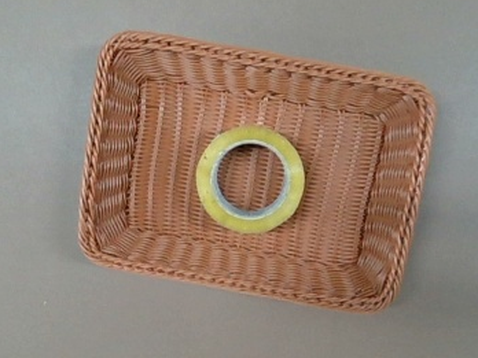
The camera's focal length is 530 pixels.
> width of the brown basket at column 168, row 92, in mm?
243 mm
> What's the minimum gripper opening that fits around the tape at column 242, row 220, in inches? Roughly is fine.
4 in
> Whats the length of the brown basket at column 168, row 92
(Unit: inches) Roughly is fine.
13 in
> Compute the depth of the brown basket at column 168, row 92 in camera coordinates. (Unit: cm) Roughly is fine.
59 cm
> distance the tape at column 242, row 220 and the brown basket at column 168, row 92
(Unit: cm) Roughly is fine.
17 cm
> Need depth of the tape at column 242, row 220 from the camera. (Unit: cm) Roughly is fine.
57 cm
